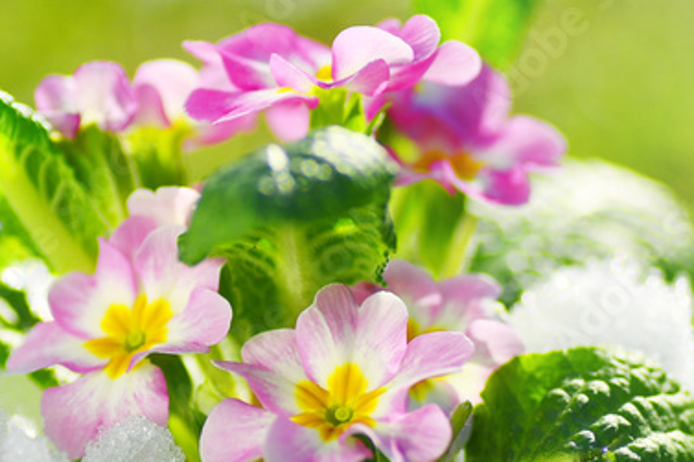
Prompt: From the camera, how far is the pink and white petal at <104, 405>? Reply in plain English.
Response: 22.5 cm.

Prompt: how far away is the spot at pixel <65, 113> from the camera in this shot
Reply in plain English.
Response: 25.1 cm.

Prompt: From this vantage point, how far off is the primrose plant at <337, 350>? Reply in plain English.
Response: 22.6 cm.

Prompt: What's the distance to the spot at pixel <288, 251> from the camera position? Reply in plain English.
Response: I'd estimate 23.2 cm.

